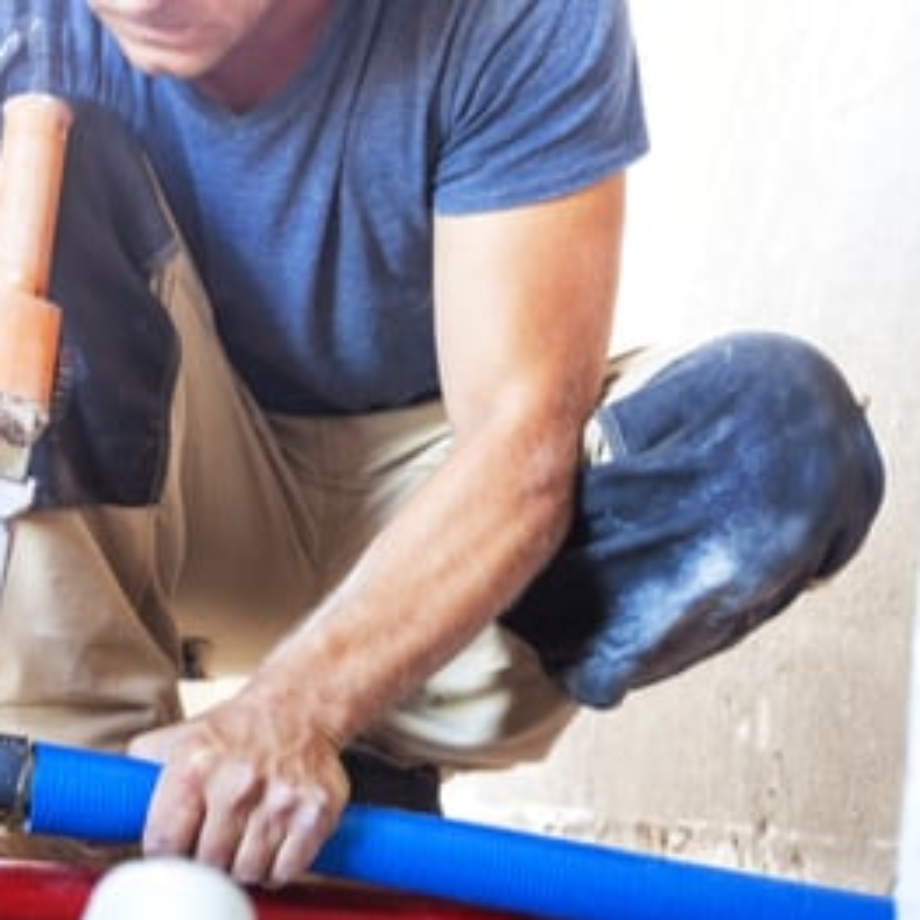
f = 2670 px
distance camera to the beige work trousers at (x=243, y=571): 155 centimeters
